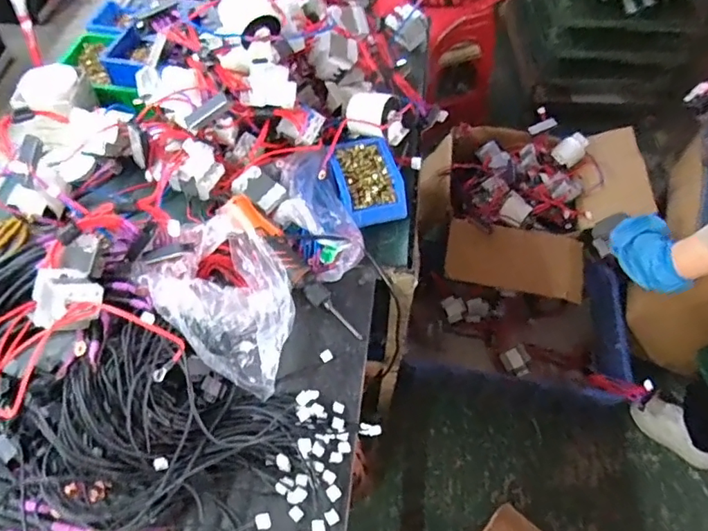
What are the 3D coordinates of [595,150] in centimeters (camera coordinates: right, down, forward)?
(74.8, -35.6, 161.1)

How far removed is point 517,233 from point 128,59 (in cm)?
108.2

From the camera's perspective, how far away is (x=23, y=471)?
0.65 m

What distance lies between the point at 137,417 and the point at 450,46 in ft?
5.56

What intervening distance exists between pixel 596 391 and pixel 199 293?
3.973ft

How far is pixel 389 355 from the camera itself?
1.11m

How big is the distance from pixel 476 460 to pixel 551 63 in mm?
1622

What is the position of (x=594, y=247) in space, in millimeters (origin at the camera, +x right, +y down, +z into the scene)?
(716, -54, 1547)

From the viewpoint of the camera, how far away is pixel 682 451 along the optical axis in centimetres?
141.3

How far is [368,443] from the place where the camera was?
142.4 centimetres

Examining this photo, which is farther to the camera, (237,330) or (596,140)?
(596,140)

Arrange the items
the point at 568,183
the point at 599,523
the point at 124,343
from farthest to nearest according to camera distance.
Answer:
the point at 568,183 → the point at 599,523 → the point at 124,343

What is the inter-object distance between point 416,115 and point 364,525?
1014 mm

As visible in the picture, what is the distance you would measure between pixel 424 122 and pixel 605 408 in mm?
999

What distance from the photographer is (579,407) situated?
58.58 inches

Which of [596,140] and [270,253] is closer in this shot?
[270,253]

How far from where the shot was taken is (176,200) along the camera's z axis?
90.8cm

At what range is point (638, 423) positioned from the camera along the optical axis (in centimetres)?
148.0

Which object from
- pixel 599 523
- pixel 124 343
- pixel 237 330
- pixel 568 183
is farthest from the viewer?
pixel 568 183

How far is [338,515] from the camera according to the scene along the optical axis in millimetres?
640

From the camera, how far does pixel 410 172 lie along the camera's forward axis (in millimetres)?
964

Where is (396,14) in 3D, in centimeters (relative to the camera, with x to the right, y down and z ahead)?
(9.4, -55.2, 114.1)

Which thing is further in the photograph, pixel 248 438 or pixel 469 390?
pixel 469 390
